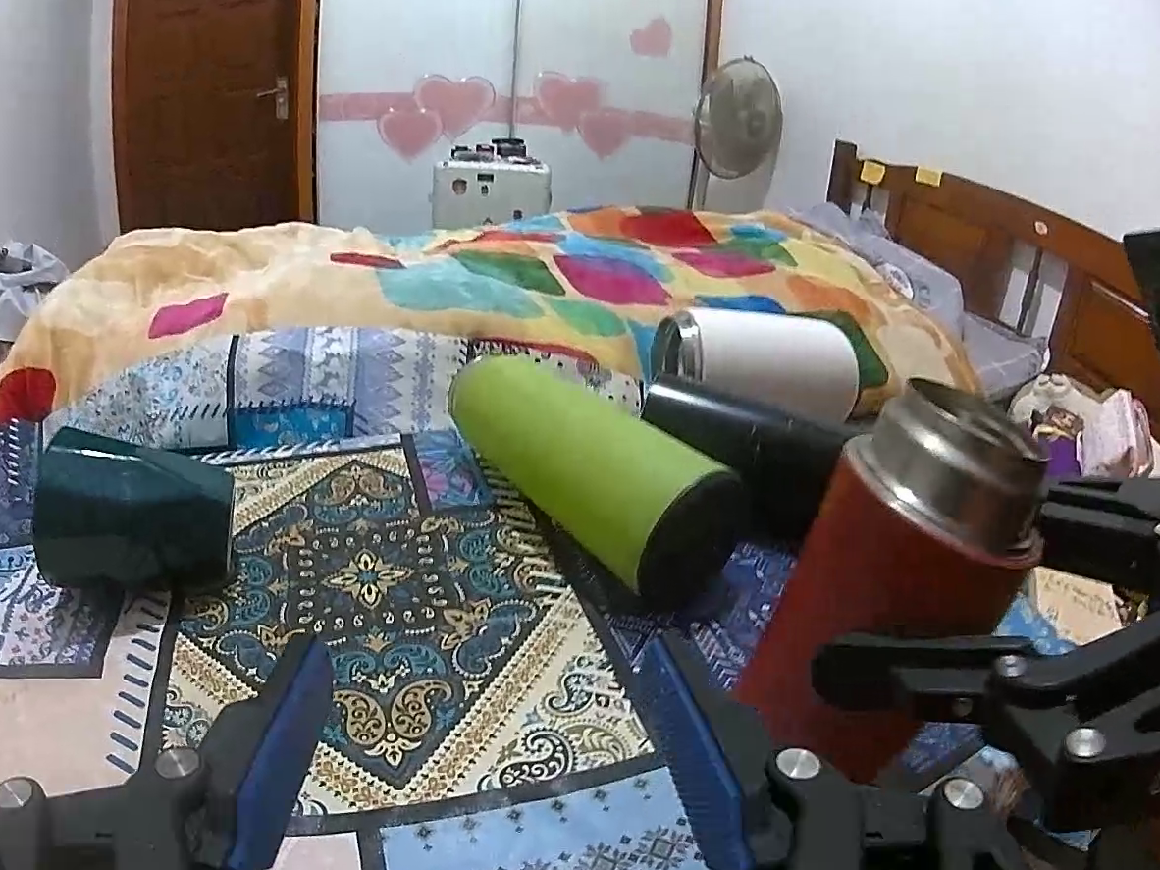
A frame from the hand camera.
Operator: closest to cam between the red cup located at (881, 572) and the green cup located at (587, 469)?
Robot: red cup
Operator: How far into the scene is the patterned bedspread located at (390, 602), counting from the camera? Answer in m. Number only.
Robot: 0.250
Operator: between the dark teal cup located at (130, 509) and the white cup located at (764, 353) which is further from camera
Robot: white cup
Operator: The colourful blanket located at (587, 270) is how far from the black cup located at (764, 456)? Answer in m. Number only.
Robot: 0.613
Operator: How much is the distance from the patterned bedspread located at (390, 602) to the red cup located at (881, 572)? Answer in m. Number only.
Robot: 0.191
